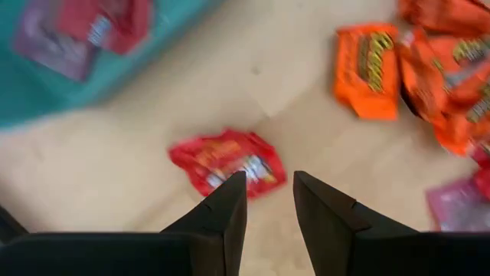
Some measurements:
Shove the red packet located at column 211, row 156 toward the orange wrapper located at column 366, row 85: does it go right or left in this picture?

right

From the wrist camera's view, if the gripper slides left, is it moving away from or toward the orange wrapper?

away from

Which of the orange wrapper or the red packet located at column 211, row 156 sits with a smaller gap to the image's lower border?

the red packet

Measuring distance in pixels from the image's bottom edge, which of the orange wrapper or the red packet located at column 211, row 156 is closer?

the red packet

